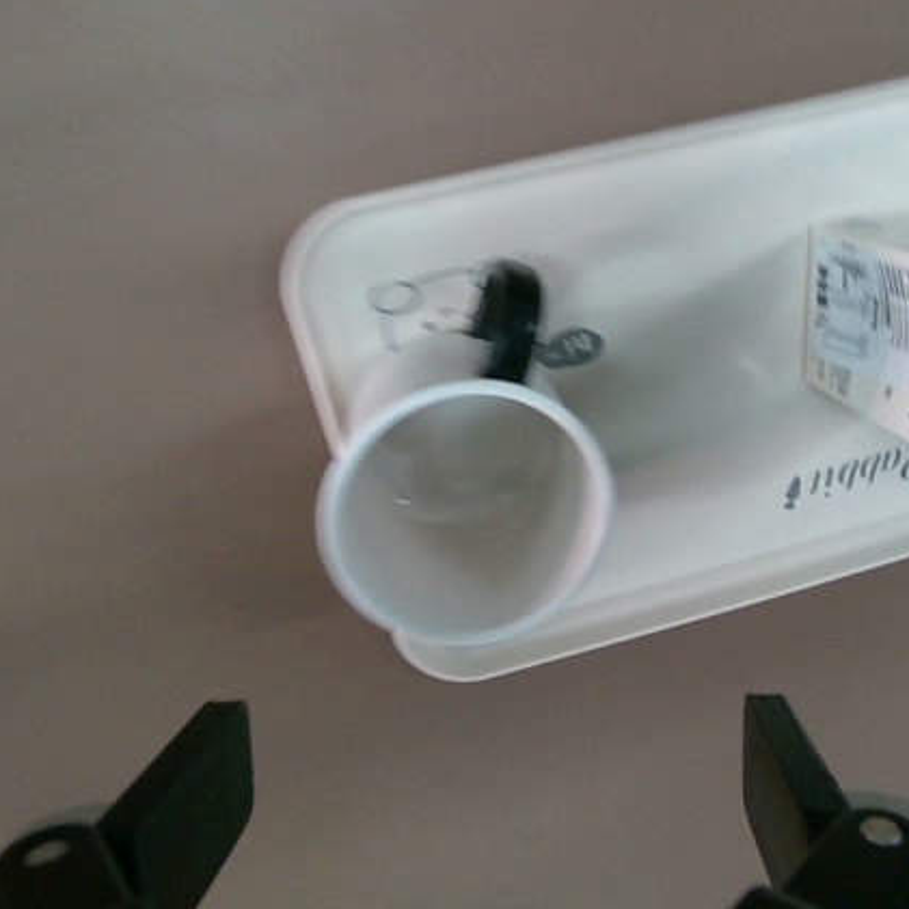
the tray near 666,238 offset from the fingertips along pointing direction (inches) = 7.6
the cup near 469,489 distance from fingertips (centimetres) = 19.8
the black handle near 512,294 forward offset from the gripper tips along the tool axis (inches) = 5.2
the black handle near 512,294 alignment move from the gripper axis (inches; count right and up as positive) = [-0.2, 3.4]
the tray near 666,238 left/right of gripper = right
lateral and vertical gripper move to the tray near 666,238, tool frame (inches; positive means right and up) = [2.2, 4.4]
